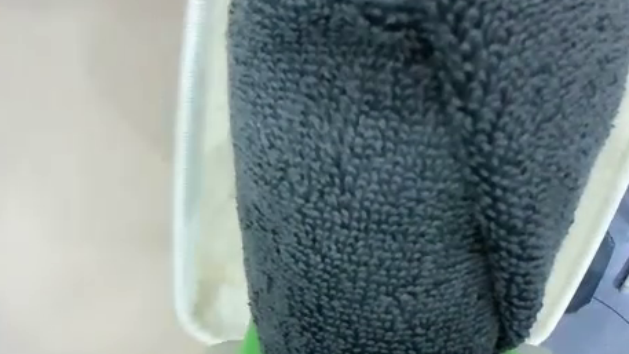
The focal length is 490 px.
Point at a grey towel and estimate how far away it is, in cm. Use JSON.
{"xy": [441, 0], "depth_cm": 6.5}
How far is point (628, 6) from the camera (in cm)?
7.2
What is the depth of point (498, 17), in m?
0.065
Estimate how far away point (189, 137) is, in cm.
19.3
